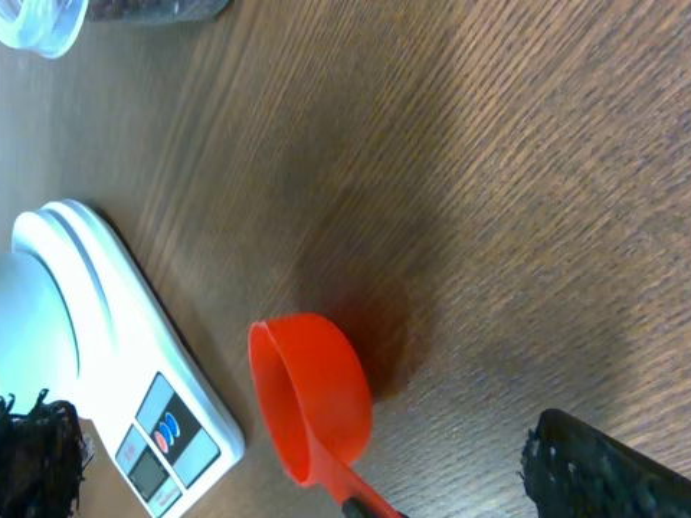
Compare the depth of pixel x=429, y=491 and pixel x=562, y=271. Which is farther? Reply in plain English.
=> Out of pixel x=429, y=491 and pixel x=562, y=271, the one further from the camera is pixel x=429, y=491.
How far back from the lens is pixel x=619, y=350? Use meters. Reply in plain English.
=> Pixel x=619, y=350 appears at a camera distance of 0.120 m.
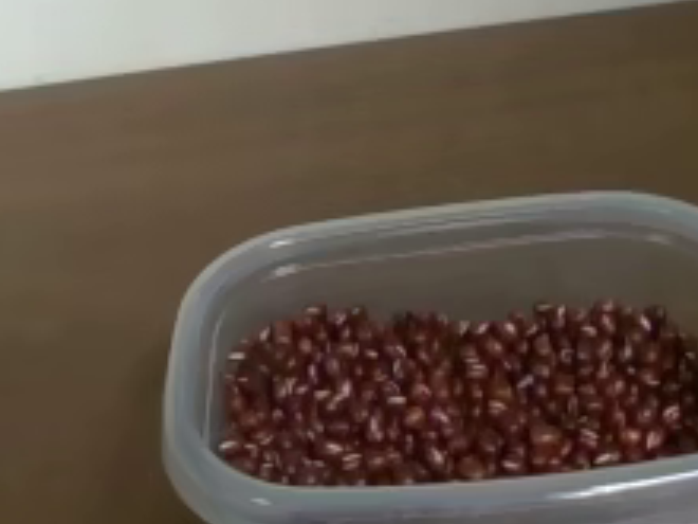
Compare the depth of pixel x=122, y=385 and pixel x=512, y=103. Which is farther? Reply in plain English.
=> Out of pixel x=122, y=385 and pixel x=512, y=103, the one further from the camera is pixel x=512, y=103.
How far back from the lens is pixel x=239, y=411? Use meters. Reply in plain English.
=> Pixel x=239, y=411 appears at a camera distance of 0.281 m.
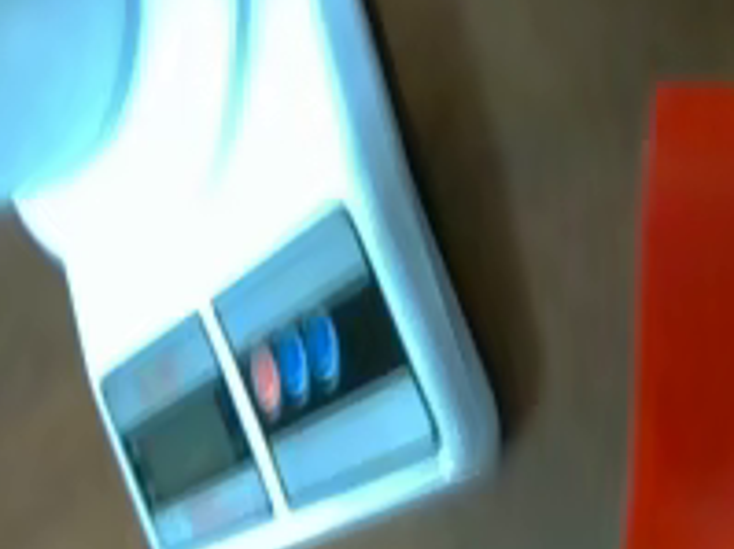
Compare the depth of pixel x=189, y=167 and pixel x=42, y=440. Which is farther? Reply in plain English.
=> Out of pixel x=189, y=167 and pixel x=42, y=440, the one further from the camera is pixel x=42, y=440.
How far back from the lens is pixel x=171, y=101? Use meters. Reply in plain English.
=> Pixel x=171, y=101 appears at a camera distance of 0.291 m.
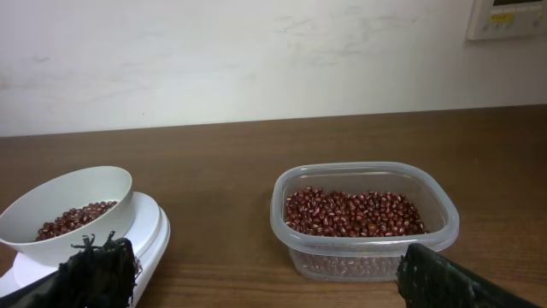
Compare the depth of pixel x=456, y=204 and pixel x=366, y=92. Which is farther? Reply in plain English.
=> Out of pixel x=456, y=204 and pixel x=366, y=92, the one further from the camera is pixel x=366, y=92.
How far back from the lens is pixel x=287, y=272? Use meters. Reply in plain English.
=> Pixel x=287, y=272 appears at a camera distance of 0.282 m.
